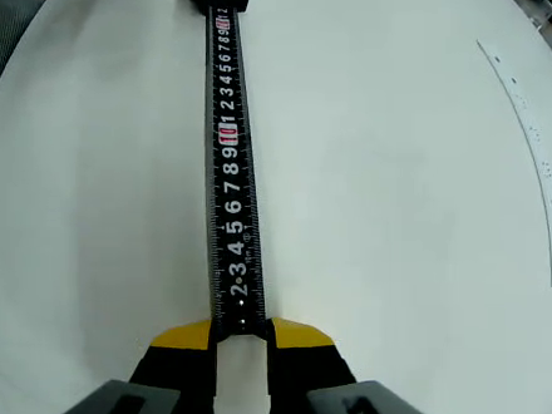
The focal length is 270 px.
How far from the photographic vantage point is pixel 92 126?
141mm

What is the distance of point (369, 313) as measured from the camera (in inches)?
5.26

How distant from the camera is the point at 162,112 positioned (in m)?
0.146

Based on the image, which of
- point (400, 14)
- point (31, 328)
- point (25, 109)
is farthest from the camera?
point (400, 14)

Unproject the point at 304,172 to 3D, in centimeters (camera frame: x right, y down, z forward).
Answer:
(1.6, -1.9, 14.6)

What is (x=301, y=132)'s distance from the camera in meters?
0.151

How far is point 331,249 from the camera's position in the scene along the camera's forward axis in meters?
0.139

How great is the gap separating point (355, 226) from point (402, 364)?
94mm

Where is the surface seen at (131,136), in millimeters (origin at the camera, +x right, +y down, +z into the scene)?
(-89, -44, 142)

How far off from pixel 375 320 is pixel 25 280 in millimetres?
227

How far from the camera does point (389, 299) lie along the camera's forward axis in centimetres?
13.6

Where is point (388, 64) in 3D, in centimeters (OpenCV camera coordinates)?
(9.1, -10.8, 17.1)

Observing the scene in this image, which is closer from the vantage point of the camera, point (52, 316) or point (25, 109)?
point (52, 316)

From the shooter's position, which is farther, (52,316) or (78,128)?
(78,128)

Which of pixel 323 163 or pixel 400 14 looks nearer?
pixel 323 163

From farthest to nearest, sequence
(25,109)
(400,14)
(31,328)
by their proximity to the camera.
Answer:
1. (400,14)
2. (25,109)
3. (31,328)

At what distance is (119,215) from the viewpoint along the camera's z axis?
13.2cm

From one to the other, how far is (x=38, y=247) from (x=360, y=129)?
225 millimetres

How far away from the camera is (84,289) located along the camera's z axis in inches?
4.74

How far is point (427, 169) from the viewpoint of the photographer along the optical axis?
0.506 feet

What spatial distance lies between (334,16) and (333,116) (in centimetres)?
10.7

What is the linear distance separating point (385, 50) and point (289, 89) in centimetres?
9.9

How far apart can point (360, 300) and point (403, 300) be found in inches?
1.14
